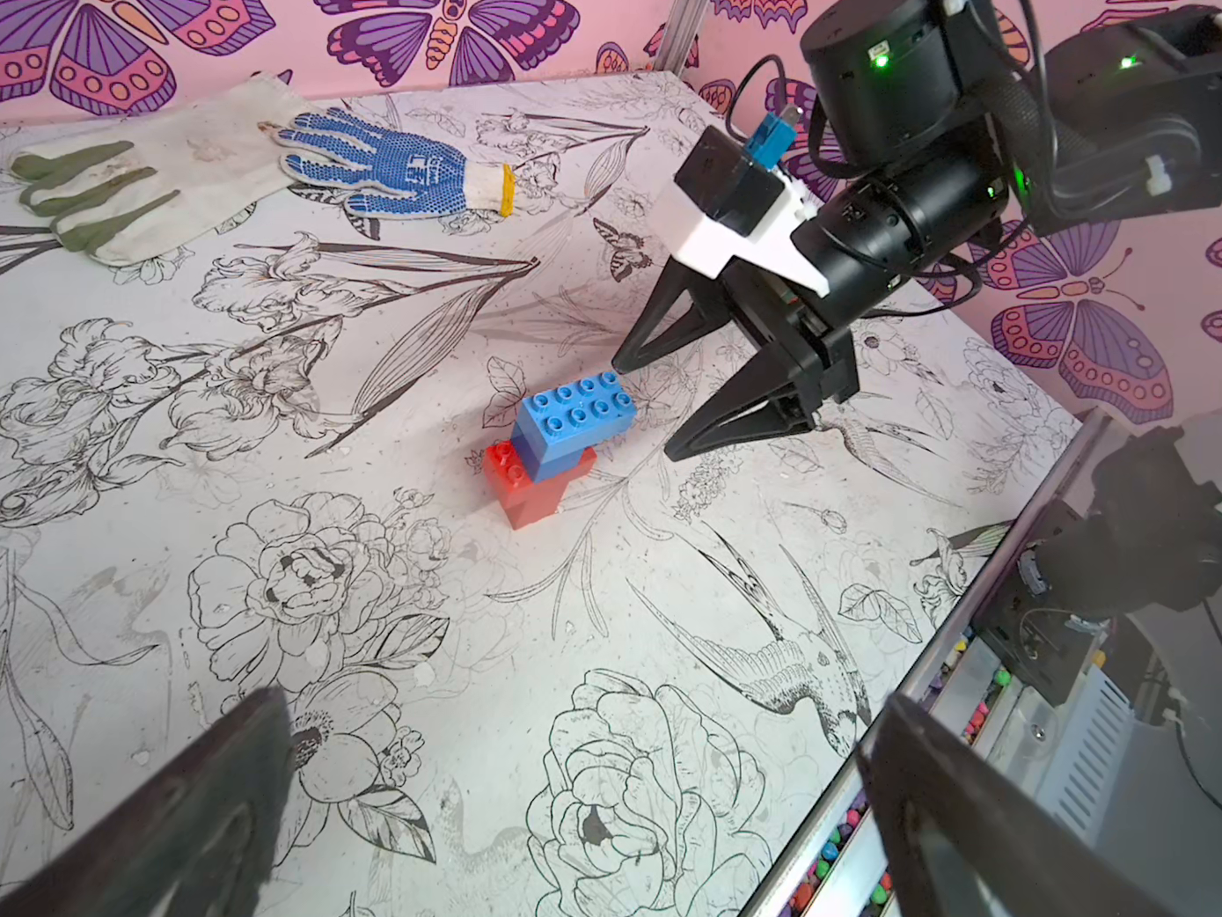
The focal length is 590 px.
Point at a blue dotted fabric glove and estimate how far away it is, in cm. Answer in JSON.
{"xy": [403, 174], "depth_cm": 57.2}
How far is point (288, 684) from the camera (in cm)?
30.3
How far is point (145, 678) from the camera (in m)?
0.288
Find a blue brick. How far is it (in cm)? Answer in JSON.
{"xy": [579, 413], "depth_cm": 33.6}
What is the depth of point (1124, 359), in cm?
64.4
